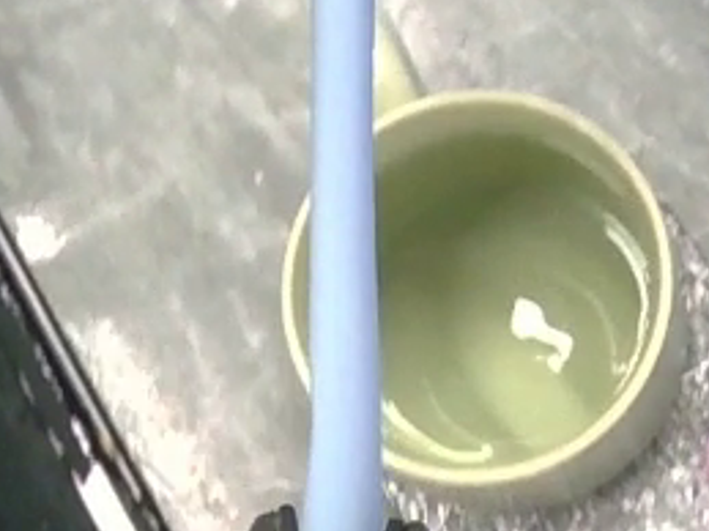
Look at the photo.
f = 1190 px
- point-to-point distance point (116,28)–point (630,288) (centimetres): 19
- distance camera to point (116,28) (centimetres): 41
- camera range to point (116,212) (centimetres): 39
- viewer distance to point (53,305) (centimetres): 39
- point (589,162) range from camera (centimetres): 29
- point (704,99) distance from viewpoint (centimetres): 36
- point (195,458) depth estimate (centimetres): 37
